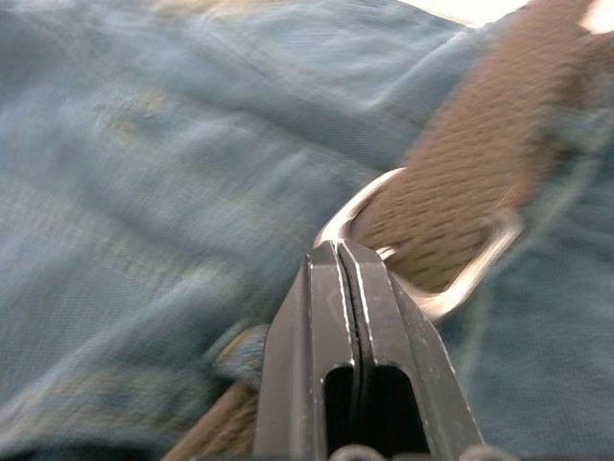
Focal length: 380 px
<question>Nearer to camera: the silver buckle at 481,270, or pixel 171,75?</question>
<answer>The silver buckle at 481,270.</answer>
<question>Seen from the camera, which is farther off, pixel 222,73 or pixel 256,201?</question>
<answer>Pixel 222,73.</answer>
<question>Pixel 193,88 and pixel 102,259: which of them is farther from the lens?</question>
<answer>Pixel 193,88.</answer>
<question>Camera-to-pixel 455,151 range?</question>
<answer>10.7 cm.</answer>
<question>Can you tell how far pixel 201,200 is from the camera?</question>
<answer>12.0 cm.</answer>
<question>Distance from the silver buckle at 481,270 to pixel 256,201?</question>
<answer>6.9 cm.</answer>
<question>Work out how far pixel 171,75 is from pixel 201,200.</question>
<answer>8.2 cm.</answer>
